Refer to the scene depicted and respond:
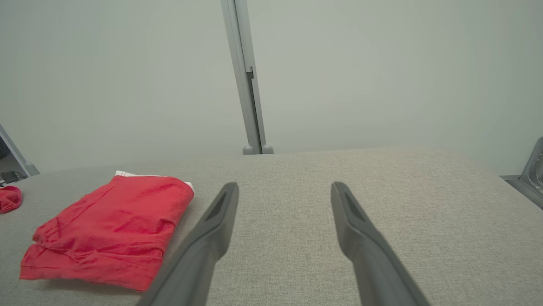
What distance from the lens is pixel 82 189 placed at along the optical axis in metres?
0.45

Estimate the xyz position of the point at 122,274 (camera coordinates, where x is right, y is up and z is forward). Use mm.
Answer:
(-149, -120, 222)

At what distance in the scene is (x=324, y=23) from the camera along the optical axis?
0.64 m

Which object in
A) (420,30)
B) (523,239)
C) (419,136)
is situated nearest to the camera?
(523,239)

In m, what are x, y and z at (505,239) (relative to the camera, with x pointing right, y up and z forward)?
(0.276, -0.101, 0.244)

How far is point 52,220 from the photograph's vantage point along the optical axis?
0.27 meters

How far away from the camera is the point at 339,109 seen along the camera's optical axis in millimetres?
747

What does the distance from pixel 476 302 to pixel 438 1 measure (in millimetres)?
703

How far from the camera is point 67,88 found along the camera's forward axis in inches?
31.67

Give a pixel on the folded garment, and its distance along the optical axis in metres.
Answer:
(114,223), 0.268 metres

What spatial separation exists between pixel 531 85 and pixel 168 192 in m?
1.01

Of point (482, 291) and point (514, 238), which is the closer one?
point (482, 291)

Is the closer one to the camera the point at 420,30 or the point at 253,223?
the point at 253,223

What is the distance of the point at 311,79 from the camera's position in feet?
2.34

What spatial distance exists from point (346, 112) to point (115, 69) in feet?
2.48

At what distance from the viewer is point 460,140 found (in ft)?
2.45

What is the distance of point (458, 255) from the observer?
0.23 meters

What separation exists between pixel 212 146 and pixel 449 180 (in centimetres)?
72.4
